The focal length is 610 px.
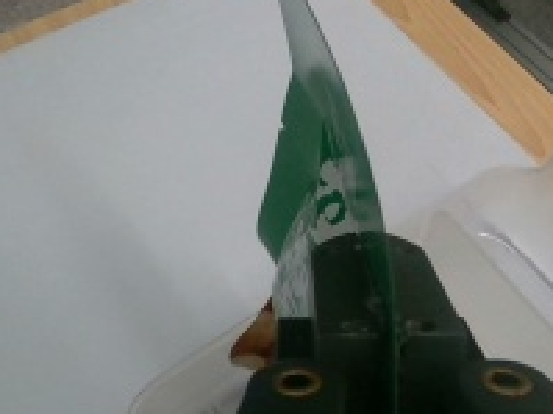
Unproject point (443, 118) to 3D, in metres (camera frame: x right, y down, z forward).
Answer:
(0.104, -0.055, 0.374)

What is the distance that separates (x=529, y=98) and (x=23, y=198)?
0.322 metres

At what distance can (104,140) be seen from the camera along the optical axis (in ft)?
1.214

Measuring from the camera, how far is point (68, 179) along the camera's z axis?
0.357m

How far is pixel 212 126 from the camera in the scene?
374mm

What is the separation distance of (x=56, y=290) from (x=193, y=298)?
0.235 feet

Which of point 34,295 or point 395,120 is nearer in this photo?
point 34,295

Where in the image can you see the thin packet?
(320,154)

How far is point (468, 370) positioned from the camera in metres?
0.071

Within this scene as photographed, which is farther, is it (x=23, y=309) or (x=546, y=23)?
(x=546, y=23)

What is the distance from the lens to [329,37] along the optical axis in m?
0.410

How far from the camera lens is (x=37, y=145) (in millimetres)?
370

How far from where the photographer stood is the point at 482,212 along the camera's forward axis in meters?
0.304

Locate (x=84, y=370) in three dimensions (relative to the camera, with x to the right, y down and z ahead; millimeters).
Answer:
(-94, 81, 298)

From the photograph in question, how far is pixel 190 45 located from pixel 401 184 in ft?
0.555

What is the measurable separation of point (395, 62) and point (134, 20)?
0.582ft

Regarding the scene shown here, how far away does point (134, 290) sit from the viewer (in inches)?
12.58
